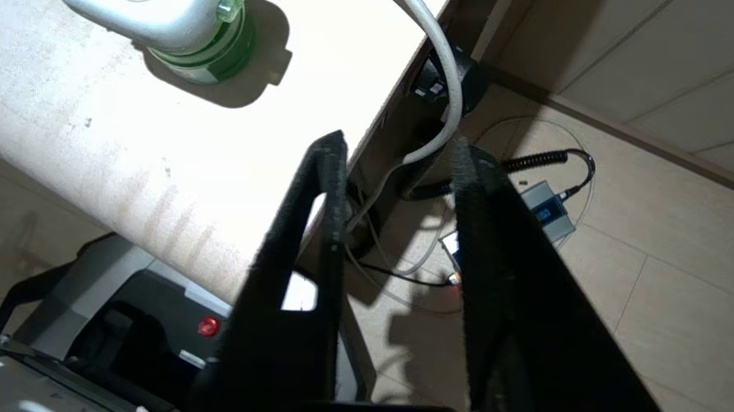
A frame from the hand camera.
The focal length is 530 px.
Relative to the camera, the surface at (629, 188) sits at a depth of 39 inches.
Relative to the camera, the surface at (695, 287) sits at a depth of 38 inches.
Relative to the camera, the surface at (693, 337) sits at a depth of 38 inches.
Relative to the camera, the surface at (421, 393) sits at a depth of 38 inches.
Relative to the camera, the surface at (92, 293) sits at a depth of 28 inches.
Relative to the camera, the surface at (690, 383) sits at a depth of 38 inches.
